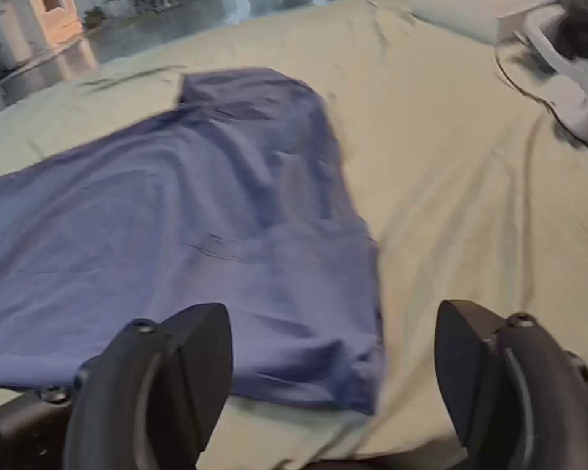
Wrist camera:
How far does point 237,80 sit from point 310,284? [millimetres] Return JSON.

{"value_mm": 409}

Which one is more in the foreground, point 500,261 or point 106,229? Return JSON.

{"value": "point 500,261"}

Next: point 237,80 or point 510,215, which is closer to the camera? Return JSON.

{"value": "point 510,215"}

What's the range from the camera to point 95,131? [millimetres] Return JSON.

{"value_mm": 616}

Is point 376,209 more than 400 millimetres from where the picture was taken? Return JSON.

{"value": false}

